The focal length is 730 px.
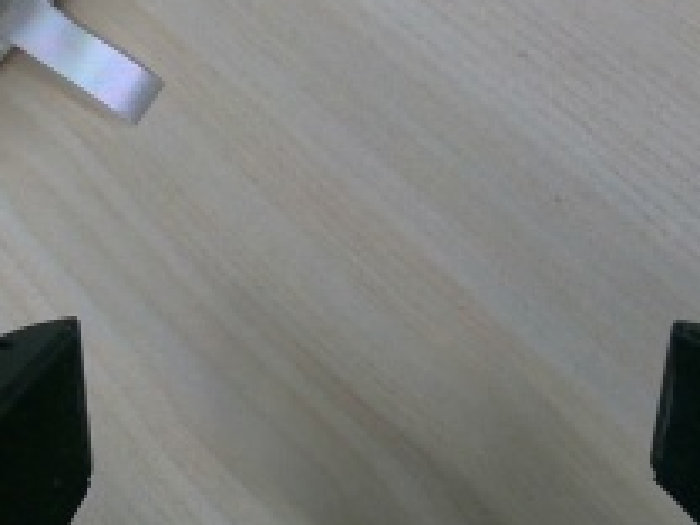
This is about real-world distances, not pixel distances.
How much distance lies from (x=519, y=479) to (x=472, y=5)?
0.09m

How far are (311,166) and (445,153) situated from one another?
26 millimetres

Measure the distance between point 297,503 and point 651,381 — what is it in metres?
0.07

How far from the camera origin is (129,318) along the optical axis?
0.14 meters

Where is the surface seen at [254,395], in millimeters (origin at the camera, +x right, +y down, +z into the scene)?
(-19, 26, 139)

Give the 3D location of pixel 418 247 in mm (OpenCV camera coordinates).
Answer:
(13, -3, 141)

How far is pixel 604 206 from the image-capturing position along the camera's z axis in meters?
0.14

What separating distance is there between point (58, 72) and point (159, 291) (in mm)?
51

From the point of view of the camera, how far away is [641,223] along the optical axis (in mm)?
137

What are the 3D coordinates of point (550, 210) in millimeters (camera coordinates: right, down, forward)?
(37, -9, 139)

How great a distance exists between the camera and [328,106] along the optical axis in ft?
0.48

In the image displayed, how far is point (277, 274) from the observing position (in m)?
0.14

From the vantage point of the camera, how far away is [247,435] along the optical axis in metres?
0.14

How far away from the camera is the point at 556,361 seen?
135 mm

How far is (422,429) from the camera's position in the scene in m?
0.14

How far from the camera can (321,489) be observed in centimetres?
13.5

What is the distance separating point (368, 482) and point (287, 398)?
0.072ft

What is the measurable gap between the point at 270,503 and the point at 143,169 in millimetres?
71
